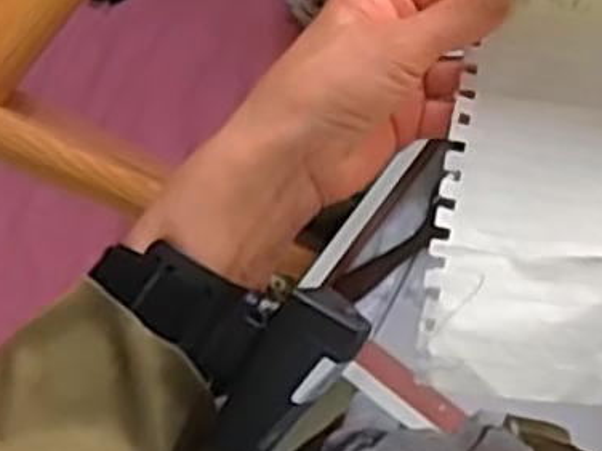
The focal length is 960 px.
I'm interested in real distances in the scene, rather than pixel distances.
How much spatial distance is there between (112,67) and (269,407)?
2.218 ft

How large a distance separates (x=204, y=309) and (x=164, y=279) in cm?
1.8

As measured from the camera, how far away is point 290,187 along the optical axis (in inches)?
14.96

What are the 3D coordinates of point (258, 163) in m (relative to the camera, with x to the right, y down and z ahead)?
(-0.014, -0.024, 0.369)

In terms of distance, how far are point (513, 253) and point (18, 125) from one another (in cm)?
26.7

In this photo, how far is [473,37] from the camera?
1.285 ft

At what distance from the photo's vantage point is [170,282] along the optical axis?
366mm

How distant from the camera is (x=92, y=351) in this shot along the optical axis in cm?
36.7

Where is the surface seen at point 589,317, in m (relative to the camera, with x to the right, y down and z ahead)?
(0.116, 0.038, 0.376)

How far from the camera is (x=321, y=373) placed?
375 millimetres

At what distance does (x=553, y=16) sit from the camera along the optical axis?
397 mm

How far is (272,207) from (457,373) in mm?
101

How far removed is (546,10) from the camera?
398 mm

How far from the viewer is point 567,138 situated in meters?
0.400

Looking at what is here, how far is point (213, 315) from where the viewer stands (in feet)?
1.246

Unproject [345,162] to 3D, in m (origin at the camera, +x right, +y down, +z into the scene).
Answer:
(0.019, -0.026, 0.391)
